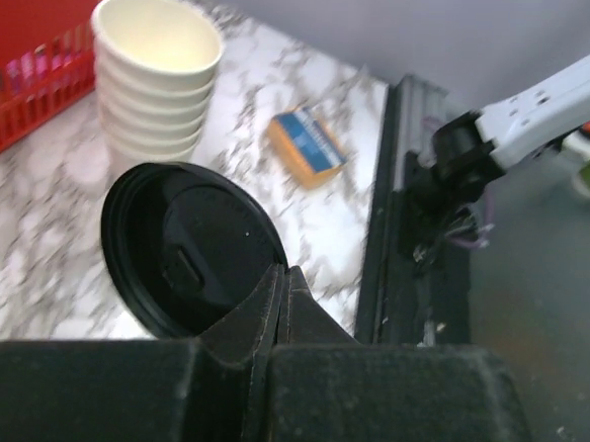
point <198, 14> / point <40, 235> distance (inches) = 9.9
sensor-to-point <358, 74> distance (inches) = 27.6
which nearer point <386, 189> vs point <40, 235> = point <40, 235>
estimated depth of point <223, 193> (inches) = 6.6
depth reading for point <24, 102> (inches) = 14.9
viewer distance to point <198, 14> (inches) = 12.3
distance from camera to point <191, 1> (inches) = 25.4
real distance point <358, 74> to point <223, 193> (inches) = 23.8
